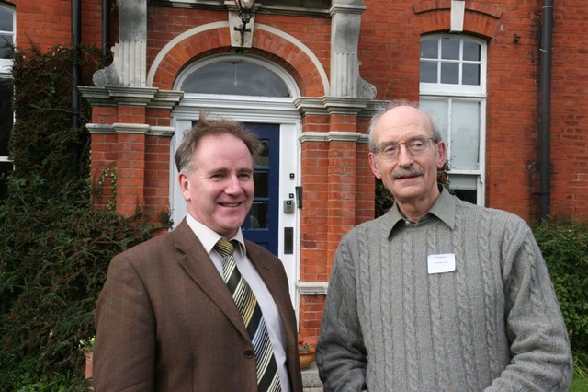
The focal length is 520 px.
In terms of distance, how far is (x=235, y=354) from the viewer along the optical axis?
1.74 meters

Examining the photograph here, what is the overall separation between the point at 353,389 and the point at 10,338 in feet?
12.4

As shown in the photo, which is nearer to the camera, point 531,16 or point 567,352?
point 567,352

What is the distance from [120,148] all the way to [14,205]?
4.34 ft

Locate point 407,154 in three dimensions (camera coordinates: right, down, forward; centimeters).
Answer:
(44, -16, 203)

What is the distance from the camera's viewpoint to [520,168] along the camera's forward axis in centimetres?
645

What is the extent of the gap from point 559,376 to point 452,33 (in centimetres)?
543

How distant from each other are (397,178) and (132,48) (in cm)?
374

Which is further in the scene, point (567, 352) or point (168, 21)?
point (168, 21)

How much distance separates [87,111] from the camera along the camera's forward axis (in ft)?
18.0

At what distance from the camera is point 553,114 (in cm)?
649

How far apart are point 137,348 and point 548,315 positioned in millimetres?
1370

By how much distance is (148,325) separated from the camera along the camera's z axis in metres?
1.64

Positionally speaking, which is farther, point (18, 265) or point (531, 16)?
point (531, 16)

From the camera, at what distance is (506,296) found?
1.88 meters

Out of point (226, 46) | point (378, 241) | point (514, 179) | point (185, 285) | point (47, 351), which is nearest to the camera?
point (185, 285)

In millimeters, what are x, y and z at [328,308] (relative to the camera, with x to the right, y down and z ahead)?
(148, 483, 2250)

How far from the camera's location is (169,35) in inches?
204

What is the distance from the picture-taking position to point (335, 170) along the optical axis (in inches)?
210

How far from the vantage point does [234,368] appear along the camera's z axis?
5.68 ft

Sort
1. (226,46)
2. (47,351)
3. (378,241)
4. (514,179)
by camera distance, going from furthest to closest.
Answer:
(514,179) → (226,46) → (47,351) → (378,241)

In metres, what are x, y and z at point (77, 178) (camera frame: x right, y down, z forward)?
(-2.23, -0.18, 5.41)

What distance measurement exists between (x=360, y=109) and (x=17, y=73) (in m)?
3.57
